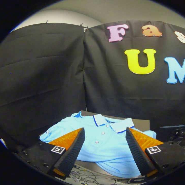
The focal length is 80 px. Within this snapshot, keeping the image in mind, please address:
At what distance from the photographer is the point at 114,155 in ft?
0.424

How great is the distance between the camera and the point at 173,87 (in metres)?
0.512

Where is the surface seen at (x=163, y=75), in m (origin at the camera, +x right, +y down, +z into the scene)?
(0.650, -0.193, 0.565)

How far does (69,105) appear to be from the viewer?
84.1 cm

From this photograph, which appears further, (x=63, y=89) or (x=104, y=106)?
(x=104, y=106)

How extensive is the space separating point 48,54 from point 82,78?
1.567 ft

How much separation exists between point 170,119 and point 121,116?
1.936ft

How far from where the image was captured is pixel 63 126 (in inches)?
11.68

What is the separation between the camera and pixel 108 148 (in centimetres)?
15.7

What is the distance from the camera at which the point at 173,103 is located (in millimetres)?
521

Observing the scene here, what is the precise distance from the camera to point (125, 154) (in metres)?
0.126

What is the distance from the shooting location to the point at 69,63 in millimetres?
801

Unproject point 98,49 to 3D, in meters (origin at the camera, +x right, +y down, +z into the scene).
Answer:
(0.051, -0.549, 0.829)

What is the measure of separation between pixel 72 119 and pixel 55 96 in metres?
0.503

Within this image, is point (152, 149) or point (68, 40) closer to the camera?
point (152, 149)

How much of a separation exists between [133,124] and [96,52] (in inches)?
34.65
